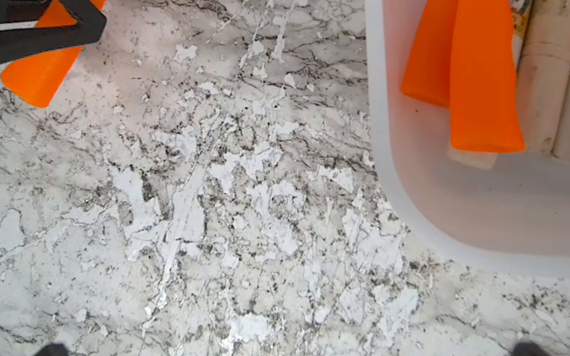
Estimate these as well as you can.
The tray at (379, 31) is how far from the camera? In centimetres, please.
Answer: 19.3 centimetres.
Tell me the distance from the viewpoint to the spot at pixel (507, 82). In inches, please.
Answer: 8.3 inches.
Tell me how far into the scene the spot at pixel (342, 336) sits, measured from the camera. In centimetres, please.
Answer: 27.2 centimetres.
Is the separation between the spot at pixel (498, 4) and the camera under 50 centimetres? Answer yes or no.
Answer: Yes.
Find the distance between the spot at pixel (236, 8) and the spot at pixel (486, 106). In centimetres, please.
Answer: 16.0 centimetres.
